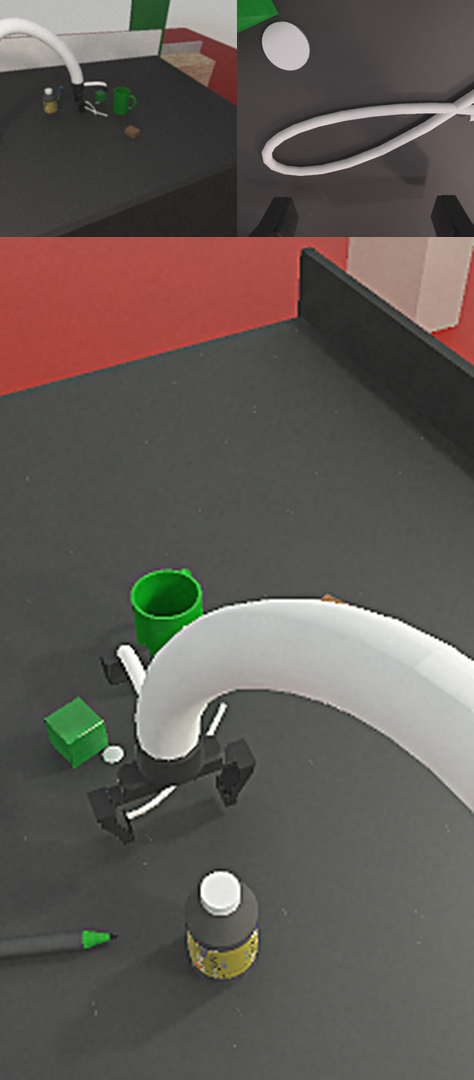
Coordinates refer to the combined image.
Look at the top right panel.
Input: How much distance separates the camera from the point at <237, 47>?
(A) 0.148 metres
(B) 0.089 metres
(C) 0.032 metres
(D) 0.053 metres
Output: (B)
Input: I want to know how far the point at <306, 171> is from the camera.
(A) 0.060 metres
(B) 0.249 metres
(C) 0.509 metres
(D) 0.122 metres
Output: (D)
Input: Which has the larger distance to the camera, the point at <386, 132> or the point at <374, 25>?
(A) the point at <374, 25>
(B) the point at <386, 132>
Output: (B)
